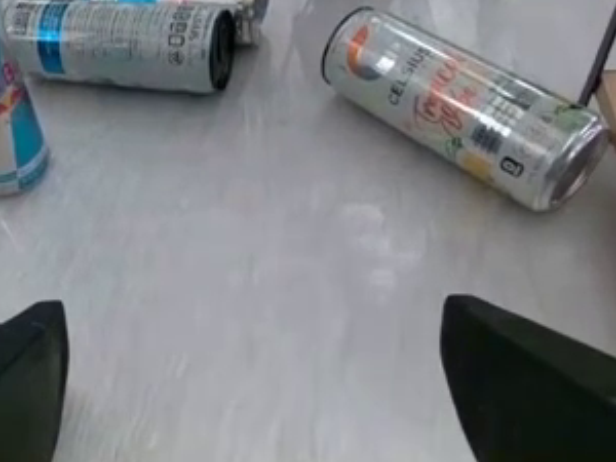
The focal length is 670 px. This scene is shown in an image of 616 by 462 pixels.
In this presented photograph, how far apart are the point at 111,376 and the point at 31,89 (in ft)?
0.822

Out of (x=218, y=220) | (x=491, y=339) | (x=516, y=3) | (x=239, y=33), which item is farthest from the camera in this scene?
(x=516, y=3)

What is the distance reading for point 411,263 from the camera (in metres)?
0.363

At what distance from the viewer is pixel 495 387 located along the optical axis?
9.6 centimetres

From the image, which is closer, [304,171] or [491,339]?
[491,339]

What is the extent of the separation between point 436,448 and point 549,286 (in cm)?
10.7

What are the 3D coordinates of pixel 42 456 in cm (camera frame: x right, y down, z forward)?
(-3.7, 3.2, 8.8)

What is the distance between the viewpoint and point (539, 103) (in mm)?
358

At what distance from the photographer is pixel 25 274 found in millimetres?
356

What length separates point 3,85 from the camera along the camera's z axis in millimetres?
342

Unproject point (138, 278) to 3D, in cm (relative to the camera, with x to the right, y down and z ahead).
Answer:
(-9.3, 2.6, 35.5)

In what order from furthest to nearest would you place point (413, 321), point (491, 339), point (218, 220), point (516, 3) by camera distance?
point (516, 3)
point (218, 220)
point (413, 321)
point (491, 339)

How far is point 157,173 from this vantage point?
1.331 ft

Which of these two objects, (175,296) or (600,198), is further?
(600,198)

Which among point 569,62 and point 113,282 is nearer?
point 113,282

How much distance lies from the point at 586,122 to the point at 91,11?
301 millimetres

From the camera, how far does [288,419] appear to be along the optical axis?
12.05 inches

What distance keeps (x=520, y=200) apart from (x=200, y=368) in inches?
7.38

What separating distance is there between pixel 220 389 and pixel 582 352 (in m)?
0.244

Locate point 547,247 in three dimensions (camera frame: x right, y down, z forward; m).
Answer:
(0.121, 0.008, 0.370)

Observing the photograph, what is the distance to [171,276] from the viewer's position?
356mm

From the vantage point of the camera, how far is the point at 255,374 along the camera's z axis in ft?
1.050

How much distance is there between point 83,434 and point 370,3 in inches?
14.99
